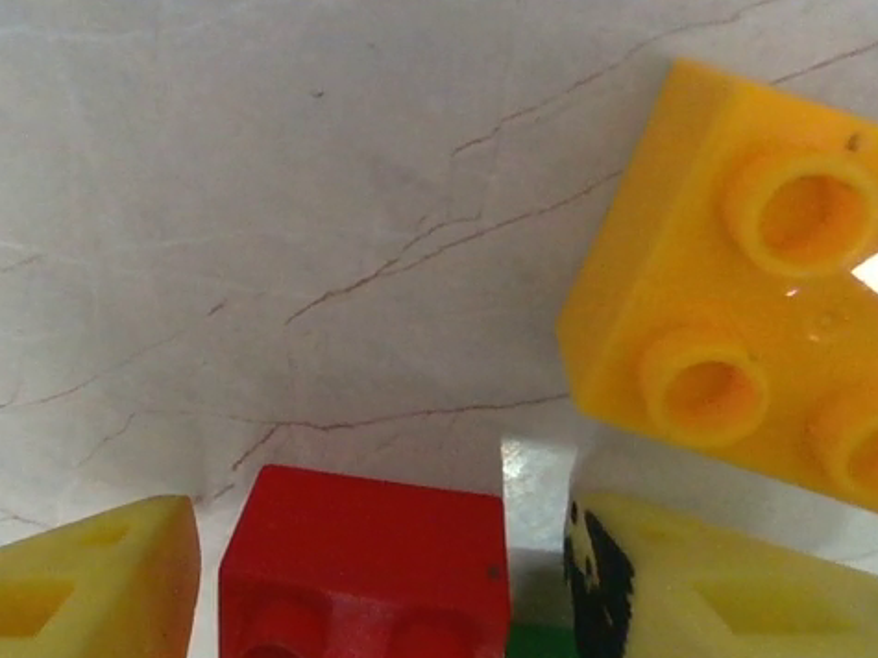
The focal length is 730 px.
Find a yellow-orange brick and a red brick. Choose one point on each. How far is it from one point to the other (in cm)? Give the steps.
Yellow-orange brick: pixel (784, 285), depth ~ 5.9 cm
Red brick: pixel (368, 581), depth ~ 7.7 cm
Offset across the image ~ 4.7 cm
Depth offset = 7.7 - 5.9 = 1.8 cm
Distance = sqrt(offset across the image**2 + depth offset**2) = sqrt(4.7**2 + 1.8**2) = 5.0 cm
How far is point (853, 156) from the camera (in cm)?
5.5
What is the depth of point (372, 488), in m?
0.09
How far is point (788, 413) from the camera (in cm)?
6.2
